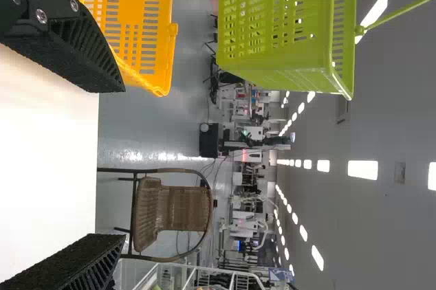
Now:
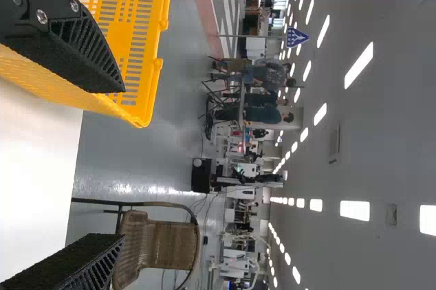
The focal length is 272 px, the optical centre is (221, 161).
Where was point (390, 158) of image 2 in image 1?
[401, 116]
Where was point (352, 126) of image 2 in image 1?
[362, 83]
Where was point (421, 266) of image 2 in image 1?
[427, 221]
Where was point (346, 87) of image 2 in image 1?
[356, 43]
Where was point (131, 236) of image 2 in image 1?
[147, 201]
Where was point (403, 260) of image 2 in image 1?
[409, 216]
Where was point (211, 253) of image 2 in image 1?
[221, 215]
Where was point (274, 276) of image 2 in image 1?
[281, 235]
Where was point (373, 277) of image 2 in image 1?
[379, 232]
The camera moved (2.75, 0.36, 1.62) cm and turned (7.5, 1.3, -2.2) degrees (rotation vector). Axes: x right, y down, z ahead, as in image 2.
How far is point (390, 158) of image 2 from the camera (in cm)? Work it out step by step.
In image 1: (401, 116)
Lens distortion: small
Corrected for the turn = (401, 116) rotated by (-7.5, -1.3, 2.2) degrees = (391, 159)
Parallax in x = 391 - 390 = 1 px, too small to triangulate
Depth ≈ 331.7 cm
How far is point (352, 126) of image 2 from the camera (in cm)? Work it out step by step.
In image 1: (362, 83)
Lens distortion: small
Corrected for the turn = (362, 83) rotated by (-7.5, -1.3, 2.2) degrees = (353, 126)
Parallax in x = 353 - 352 = 1 px, too small to triangulate
Depth ≈ 464.0 cm
